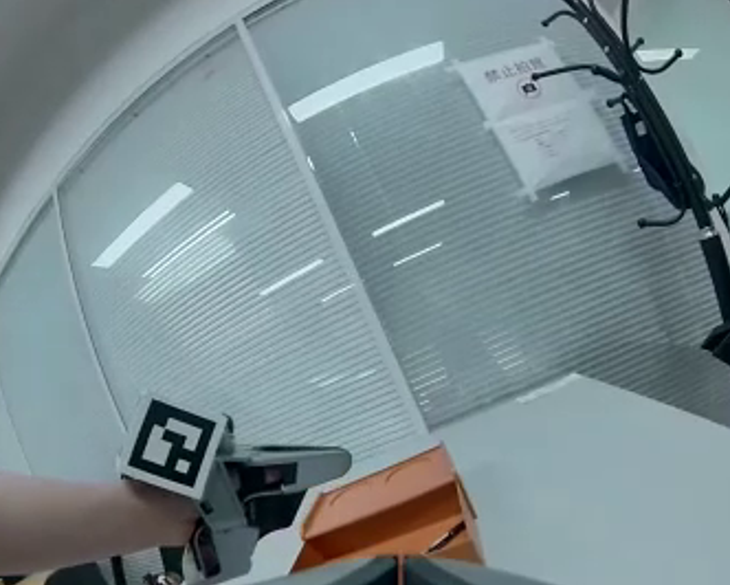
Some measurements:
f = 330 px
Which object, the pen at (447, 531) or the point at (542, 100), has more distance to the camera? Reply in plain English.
The point at (542, 100), by depth.
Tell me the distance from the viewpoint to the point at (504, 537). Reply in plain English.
Estimated at 29.1 centimetres.
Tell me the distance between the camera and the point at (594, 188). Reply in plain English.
Close to 84.7 centimetres.
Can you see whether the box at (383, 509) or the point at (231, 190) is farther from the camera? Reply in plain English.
Looks like the point at (231, 190).
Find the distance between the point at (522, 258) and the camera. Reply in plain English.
87.4 centimetres from the camera.
